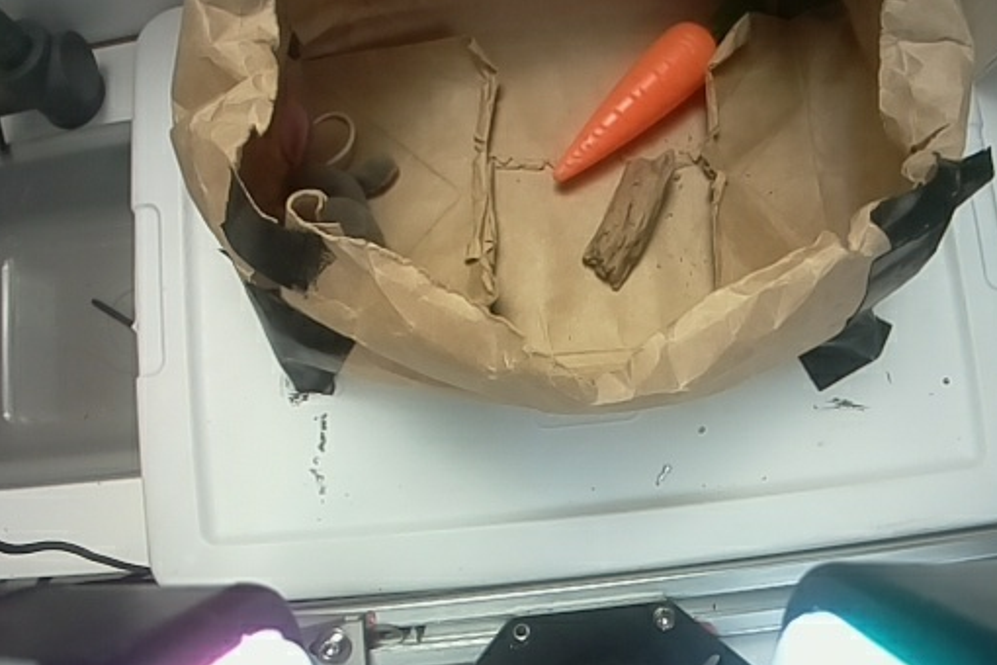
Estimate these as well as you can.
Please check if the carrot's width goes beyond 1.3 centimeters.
yes
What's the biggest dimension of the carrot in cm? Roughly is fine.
around 9 centimeters
